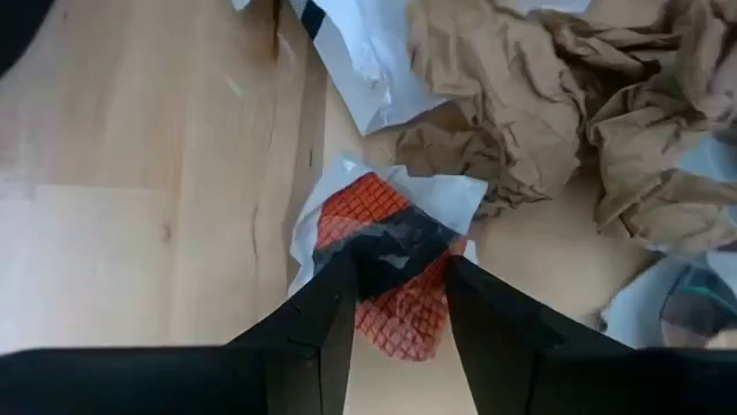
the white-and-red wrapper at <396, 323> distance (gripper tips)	1.5 cm
